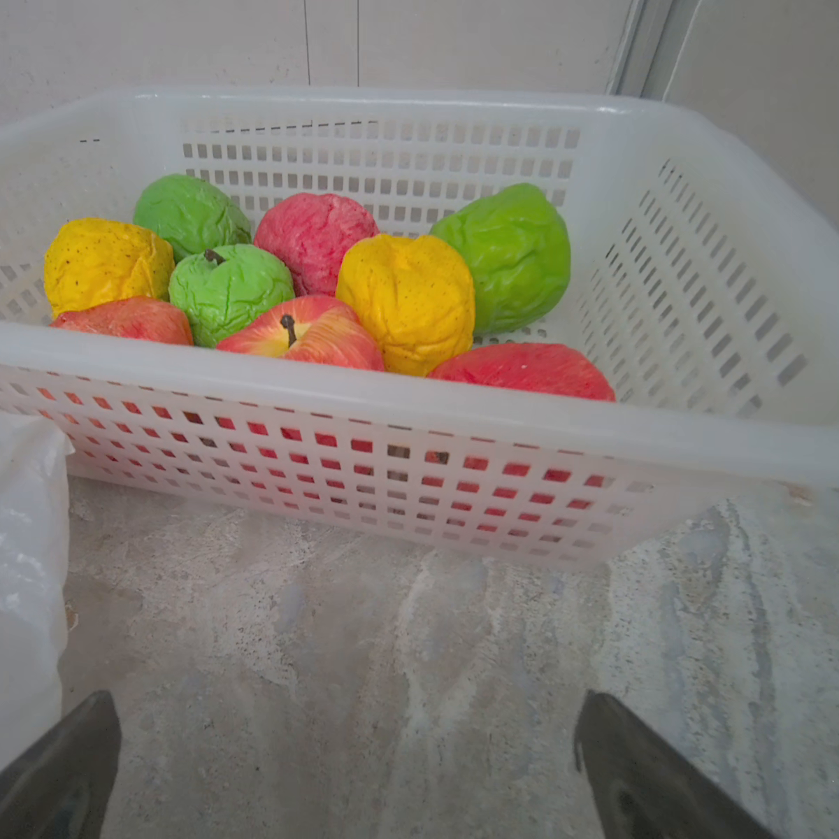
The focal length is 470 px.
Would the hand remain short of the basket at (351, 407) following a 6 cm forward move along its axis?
no

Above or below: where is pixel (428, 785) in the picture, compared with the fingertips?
below

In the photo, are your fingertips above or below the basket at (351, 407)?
below

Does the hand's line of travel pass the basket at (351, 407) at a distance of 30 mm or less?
no

